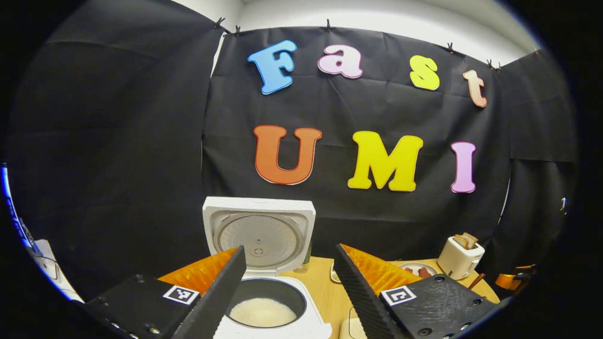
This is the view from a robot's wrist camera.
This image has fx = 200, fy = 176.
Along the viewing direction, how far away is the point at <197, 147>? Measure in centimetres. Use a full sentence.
The point at <197, 147> appears at a camera distance of 79.7 cm.
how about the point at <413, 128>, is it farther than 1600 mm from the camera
No.
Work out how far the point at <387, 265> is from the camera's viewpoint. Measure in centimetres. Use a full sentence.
The depth of the point at <387, 265> is 10.5 cm.
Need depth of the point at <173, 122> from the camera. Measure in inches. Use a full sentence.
The distance between the lens and the point at <173, 122> is 26.0 in.
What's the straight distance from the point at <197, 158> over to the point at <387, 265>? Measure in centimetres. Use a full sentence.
Between the point at <197, 158> and the point at <387, 265>, the distance is 89.3 cm.
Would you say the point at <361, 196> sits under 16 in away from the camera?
No.
